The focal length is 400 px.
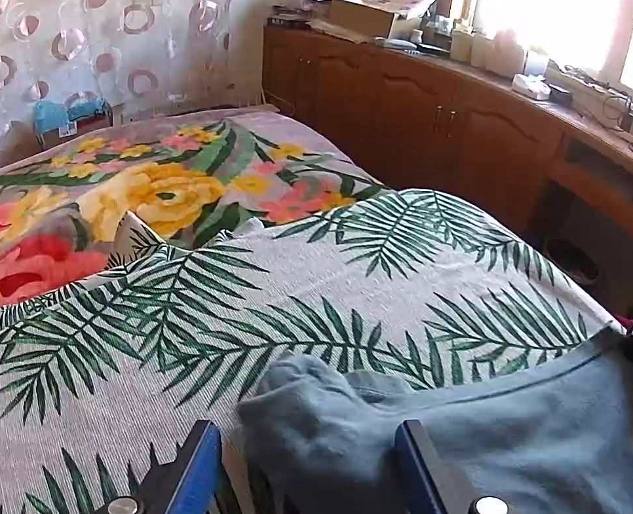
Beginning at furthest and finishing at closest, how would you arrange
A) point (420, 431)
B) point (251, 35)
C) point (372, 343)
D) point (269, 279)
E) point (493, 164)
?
point (251, 35) → point (493, 164) → point (269, 279) → point (372, 343) → point (420, 431)

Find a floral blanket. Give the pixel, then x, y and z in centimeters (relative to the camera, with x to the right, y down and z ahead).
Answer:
(56, 220), at (-47.3, -8.9, 64.0)

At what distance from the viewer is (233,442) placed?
0.139 m

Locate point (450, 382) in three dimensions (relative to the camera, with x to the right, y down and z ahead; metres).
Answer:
(0.063, 0.056, 0.175)

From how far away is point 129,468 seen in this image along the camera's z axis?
0.408 feet

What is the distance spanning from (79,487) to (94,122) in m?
1.631

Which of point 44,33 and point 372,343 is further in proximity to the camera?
point 44,33

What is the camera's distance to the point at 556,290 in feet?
0.800

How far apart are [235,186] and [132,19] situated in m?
1.198

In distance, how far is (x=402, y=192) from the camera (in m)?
0.313

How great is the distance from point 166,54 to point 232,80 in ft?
1.200

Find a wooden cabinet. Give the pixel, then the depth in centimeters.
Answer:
(482,128), 114.8 centimeters

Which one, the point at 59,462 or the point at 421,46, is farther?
the point at 421,46

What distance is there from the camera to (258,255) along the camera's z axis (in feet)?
0.759

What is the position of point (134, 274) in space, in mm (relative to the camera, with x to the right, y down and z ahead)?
(-99, 6, 207)

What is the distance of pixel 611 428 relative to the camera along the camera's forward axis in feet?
0.448

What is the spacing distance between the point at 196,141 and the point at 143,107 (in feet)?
2.770

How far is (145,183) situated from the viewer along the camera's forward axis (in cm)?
77.5

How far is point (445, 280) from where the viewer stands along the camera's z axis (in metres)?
0.234
